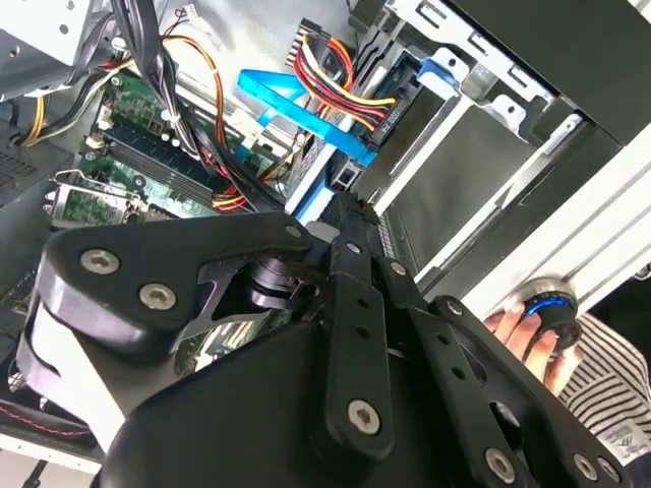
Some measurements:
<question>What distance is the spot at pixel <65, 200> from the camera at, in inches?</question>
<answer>13.4 inches</answer>
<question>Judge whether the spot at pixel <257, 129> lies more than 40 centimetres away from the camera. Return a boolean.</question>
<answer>false</answer>
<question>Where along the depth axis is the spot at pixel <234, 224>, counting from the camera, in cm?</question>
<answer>10.2 centimetres</answer>
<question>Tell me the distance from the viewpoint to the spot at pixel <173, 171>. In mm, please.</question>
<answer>324 millimetres</answer>
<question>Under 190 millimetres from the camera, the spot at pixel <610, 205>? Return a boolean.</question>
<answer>false</answer>
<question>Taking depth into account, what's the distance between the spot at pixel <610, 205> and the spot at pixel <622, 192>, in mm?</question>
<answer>15 millimetres</answer>
